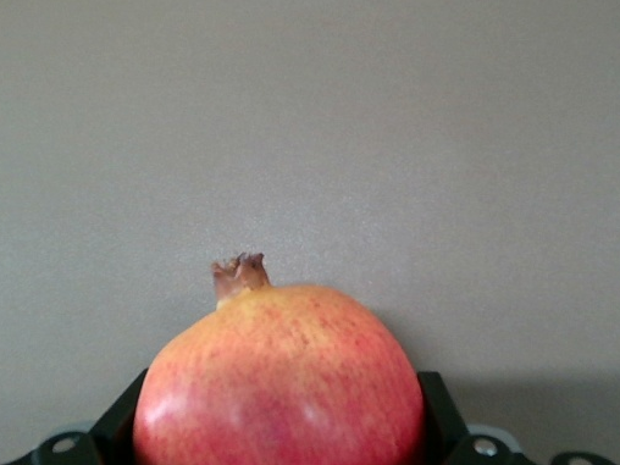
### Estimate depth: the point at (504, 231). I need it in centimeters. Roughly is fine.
~18 centimeters.

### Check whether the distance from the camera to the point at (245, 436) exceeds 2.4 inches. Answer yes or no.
Yes.

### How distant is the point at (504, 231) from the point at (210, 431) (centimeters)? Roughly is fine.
~13 centimeters.

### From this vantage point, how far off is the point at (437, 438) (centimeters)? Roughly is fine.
~12 centimeters.

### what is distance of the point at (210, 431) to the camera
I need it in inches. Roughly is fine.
~4 inches.

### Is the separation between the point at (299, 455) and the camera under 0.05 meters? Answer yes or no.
No.

